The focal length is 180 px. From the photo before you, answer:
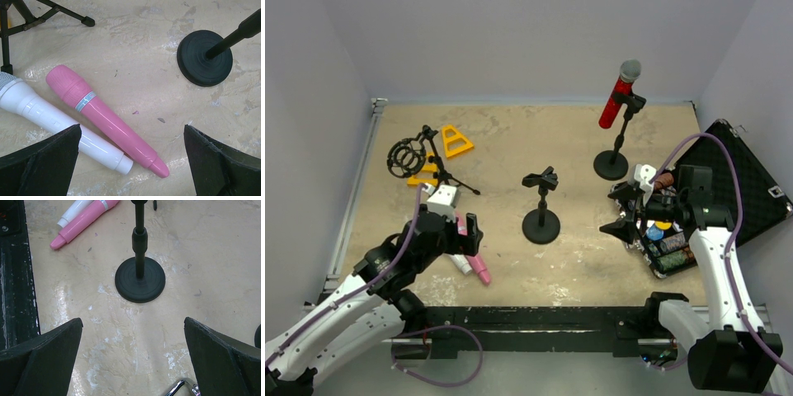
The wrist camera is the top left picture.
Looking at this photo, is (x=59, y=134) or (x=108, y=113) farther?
(x=108, y=113)

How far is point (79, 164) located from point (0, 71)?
19.2 centimetres

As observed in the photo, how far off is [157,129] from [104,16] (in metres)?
0.224

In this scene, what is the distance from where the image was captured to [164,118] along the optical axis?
304 mm

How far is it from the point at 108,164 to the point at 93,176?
44mm

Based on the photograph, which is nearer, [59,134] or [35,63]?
[59,134]

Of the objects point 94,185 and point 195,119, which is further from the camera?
point 195,119

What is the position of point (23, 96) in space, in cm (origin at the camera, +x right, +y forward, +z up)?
(-14.3, 24.4, 0.2)

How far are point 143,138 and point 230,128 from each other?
0.168 metres

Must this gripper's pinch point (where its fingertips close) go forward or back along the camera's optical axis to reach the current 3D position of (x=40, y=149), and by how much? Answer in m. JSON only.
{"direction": "back", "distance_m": 0.055}

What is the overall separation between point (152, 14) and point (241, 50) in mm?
199

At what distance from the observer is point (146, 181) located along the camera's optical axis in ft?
0.934

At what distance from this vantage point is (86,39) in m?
0.310

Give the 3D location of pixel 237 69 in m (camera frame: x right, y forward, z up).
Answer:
(0.216, 0.338, 0.058)

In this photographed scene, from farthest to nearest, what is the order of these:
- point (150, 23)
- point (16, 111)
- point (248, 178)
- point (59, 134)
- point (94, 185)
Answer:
point (150, 23), point (94, 185), point (16, 111), point (59, 134), point (248, 178)

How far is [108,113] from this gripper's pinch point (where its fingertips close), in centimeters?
12.0

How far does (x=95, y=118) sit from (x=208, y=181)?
0.192m

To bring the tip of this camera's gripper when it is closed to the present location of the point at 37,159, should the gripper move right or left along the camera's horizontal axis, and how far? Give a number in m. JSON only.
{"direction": "left", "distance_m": 0.047}

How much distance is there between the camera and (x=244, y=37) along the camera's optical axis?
0.224 metres

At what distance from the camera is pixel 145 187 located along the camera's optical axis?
28.3 centimetres

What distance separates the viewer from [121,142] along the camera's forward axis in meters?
0.261

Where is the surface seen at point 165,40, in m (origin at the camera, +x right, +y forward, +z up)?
(0.067, 0.328, 0.109)

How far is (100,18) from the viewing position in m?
0.319

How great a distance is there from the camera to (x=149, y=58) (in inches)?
12.54

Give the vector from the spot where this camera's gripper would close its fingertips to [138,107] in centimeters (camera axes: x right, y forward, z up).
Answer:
(1.2, 15.4, 0.9)

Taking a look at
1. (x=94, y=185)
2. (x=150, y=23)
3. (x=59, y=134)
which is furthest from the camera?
(x=150, y=23)

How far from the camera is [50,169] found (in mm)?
99
